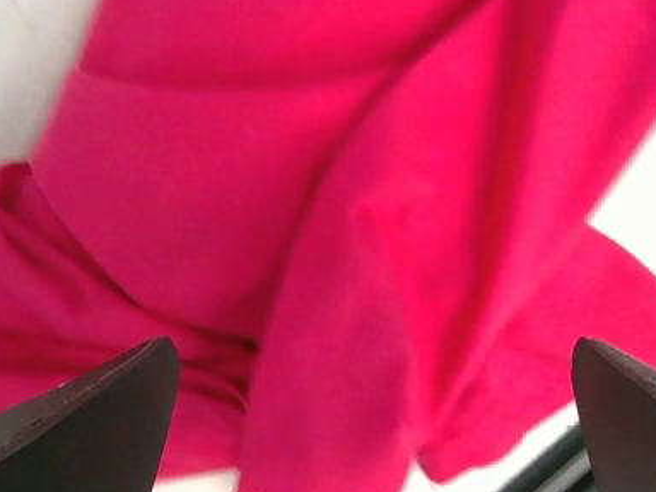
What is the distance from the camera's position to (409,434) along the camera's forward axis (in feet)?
0.699

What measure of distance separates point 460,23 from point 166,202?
10.3 cm

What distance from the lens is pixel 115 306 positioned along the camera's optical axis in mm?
216

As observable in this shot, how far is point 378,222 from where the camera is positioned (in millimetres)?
211

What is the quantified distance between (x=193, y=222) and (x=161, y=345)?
6.9cm

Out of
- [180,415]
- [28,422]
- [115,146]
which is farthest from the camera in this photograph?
[180,415]

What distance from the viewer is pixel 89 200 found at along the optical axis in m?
0.201

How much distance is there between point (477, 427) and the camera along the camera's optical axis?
278 millimetres

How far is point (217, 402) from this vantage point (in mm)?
237

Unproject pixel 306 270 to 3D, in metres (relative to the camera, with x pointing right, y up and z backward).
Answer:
(-0.006, -0.008, -0.208)

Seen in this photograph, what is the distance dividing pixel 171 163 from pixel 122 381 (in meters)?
0.093

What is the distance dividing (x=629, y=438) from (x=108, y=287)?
0.526 ft

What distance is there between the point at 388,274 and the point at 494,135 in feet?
0.183

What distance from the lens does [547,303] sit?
269mm

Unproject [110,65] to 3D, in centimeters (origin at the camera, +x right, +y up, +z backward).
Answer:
(-6.2, 5.1, -19.9)

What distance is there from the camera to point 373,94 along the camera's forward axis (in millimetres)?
203

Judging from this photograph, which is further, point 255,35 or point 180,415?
point 180,415

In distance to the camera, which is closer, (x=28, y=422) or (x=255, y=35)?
(x=28, y=422)

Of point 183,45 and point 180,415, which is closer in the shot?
point 183,45

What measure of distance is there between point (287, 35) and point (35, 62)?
0.264 feet

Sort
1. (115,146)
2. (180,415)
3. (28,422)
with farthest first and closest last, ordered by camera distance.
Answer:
(180,415) → (115,146) → (28,422)

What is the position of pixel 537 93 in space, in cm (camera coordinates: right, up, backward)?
(6.4, 4.6, -20.1)

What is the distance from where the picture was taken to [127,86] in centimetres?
19.4
